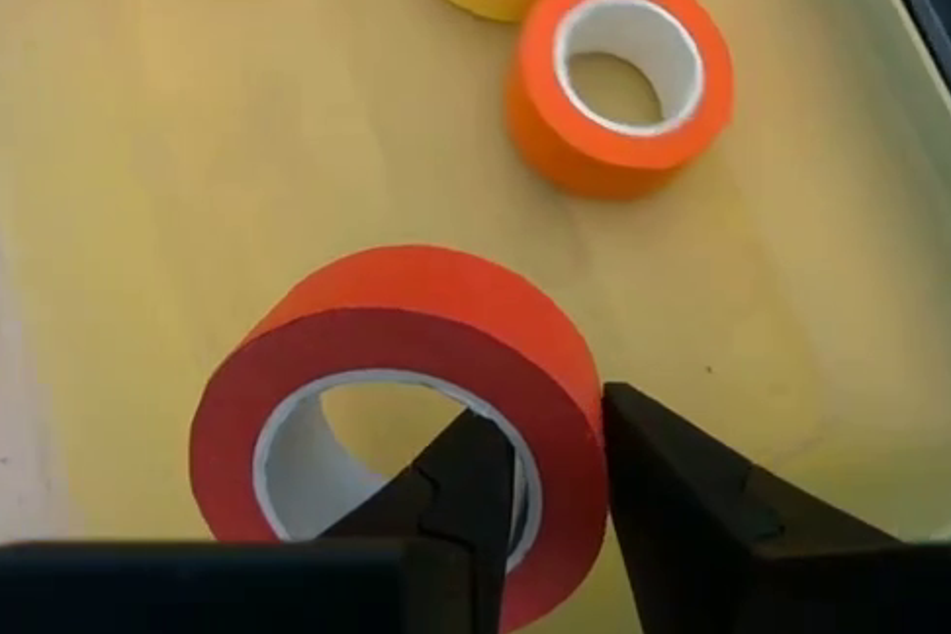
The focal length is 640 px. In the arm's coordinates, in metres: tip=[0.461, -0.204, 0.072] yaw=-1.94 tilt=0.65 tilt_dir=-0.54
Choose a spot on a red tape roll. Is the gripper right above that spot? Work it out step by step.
Red tape roll: pixel (404, 406)
Spot straight below the gripper: (554, 410)
Offset right in the image ≈ -0.027 m
Offset up in the image ≈ 0.008 m
Image right, in the arm's axes = (cos(yaw), sin(yaw)) = (cos(-1.94), sin(-1.94)) = (-0.361, -0.933)
Image up, in the arm's axes = (-sin(yaw), cos(yaw)) = (0.933, -0.361)
Move = offset right × image right + offset up × image up = -0.027 × (-0.361, -0.933) + 0.008 × (0.933, -0.361) = (0.017, 0.022) m
Target = tip + move = (0.461, -0.204) + (0.017, 0.022) = (0.478, -0.182) m
Distance to move = √(0.017² + 0.022²) = 0.028 m
Lined up (within 0.02 m)? 0.028 ≥ 0.02, so no
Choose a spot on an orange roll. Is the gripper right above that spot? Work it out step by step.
Orange roll: pixel (627, 79)
Spot straight below the gripper: (554, 410)
Offset right in the image ≈ 0.039 m
Offset up in the image ≈ 0.112 m
Image right, in the arm's axes = (cos(yaw), sin(yaw)) = (cos(-1.94), sin(-1.94)) = (-0.361, -0.933)
Image up, in the arm's axes = (-sin(yaw), cos(yaw)) = (0.933, -0.361)
Move = offset right × image right + offset up × image up = 0.039 × (-0.361, -0.933) + 0.112 × (0.933, -0.361) = (0.090, -0.077) m
Target = tip + move = (0.461, -0.204) + (0.090, -0.077) = (0.551, -0.281) m
Distance to move = √(0.090² + (-0.077)²) = 0.118 m
Lined up (within 0.02 m)? 0.118 ≥ 0.02, so no
